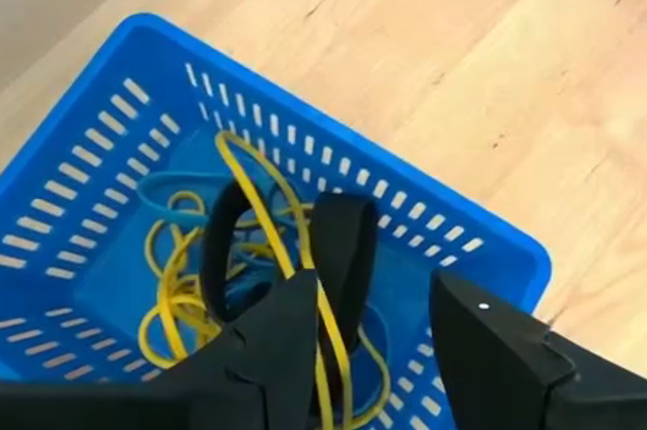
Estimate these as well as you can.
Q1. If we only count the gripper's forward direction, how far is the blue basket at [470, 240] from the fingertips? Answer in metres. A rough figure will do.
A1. 0.04 metres.

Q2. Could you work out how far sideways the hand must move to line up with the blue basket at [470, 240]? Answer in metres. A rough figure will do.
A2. 0.03 metres right.

